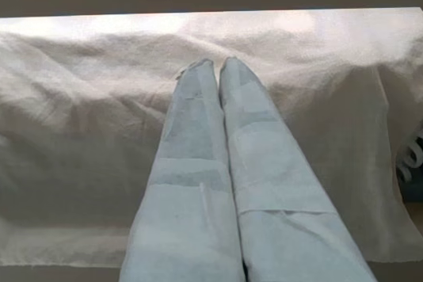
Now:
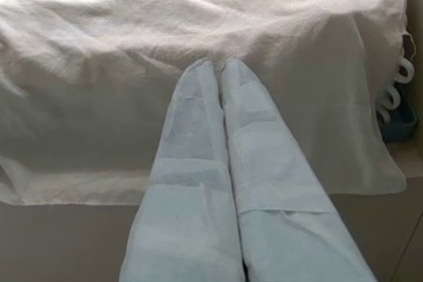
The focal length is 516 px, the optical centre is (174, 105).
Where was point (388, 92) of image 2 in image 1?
[411, 149]
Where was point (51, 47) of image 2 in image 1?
[36, 91]
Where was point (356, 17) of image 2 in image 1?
[380, 70]
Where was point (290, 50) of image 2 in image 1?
[305, 103]
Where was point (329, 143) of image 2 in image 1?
[345, 207]
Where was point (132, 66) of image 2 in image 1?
[126, 115]
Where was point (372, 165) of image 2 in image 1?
[392, 232]
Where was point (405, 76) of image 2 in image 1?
out of view
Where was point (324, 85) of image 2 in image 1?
[341, 143]
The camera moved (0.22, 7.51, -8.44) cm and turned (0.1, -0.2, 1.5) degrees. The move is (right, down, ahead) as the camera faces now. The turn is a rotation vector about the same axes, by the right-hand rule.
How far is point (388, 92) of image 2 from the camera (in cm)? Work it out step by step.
Match in image 1: (411, 149)
Lens distortion: small
Corrected for the turn = (411, 149) rotated by (-0.1, 0.2, -1.5) degrees = (414, 144)
Parallax in y = 144 - 92 = 52 px
Pixels from centre = 144 - 105 = 39 px
Depth = (focal length * move down - pixels from centre * move ahead) / parallax = (516 * 7.51 - 39 * (-8.44)) / 52 = (3875.16 - (-329.16)) / 52 = 4204.32 / 52 = 80.9 cm
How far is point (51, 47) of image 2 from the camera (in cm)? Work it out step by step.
Match in image 1: (36, 91)
Lens distortion: small
Corrected for the turn = (36, 91) rotated by (-0.1, 0.2, -1.5) degrees = (38, 96)
Parallax in y = 96 - 47 = 49 px
Pixels from centre = 96 - 105 = -9 px
Depth = (focal length * move down - pixels from centre * move ahead) / parallax = (516 * 7.51 - (-9) * (-8.44)) / 49 = (3875.16 - 75.96) / 49 = 3799.2 / 49 = 77.5 cm
